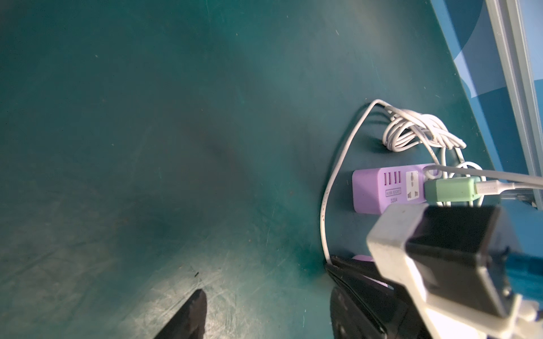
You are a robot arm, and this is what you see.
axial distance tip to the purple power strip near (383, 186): 11.7 cm
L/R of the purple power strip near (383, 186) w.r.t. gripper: right
